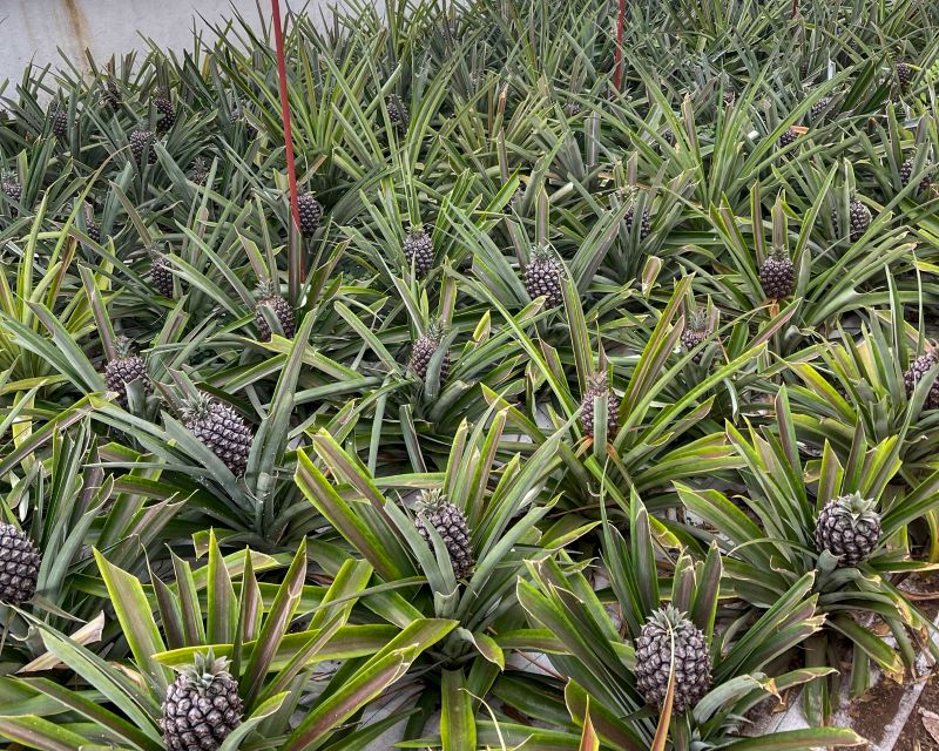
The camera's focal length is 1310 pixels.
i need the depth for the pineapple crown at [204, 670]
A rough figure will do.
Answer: 1.8 m.
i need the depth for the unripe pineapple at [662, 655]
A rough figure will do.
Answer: 1.9 m.
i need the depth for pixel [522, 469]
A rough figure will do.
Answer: 2.2 m.
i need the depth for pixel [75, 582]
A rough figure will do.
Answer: 2.2 m.
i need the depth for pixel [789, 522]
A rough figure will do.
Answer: 2.2 m.
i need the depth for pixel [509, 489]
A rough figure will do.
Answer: 2.2 m.
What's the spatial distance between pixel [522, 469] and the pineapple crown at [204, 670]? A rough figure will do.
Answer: 0.7 m.
